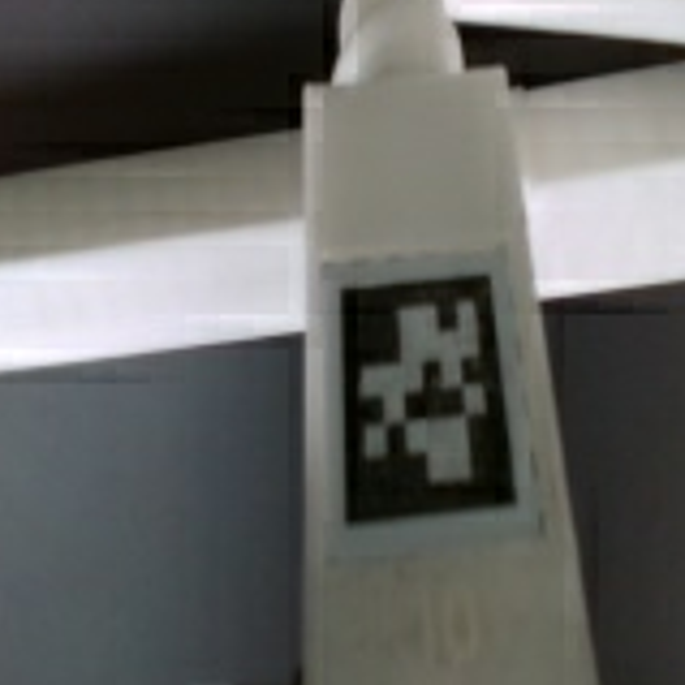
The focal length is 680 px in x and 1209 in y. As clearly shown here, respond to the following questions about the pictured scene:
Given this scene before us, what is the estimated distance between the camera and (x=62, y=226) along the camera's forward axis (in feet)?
0.651

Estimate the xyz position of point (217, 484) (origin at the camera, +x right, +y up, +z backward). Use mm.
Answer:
(-47, -30, -259)

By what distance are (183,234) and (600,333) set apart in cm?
13.3

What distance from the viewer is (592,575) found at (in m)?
0.256

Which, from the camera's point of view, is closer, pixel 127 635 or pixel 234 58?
pixel 234 58

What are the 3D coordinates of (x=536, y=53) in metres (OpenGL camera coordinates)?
(0.054, 0.046, -0.188)

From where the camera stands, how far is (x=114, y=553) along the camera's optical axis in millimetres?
277

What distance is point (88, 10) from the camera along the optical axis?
200mm

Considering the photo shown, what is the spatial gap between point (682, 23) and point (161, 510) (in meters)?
0.201

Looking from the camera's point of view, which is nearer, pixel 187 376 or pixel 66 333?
pixel 66 333

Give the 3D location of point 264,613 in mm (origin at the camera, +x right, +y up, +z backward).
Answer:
(-32, -63, -282)

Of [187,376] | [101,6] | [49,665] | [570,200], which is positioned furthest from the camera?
[49,665]

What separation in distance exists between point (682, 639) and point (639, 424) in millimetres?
70

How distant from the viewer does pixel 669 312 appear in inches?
8.43

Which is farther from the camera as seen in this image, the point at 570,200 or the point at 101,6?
the point at 101,6

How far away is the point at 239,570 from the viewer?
0.274 meters

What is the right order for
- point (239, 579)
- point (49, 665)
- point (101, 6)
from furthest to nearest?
point (49, 665) > point (239, 579) > point (101, 6)

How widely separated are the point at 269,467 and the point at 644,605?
0.150 m

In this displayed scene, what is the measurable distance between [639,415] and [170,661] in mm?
200

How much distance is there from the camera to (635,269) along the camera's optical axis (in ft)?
0.578

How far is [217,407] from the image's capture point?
0.807ft

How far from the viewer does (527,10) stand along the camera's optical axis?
157 mm
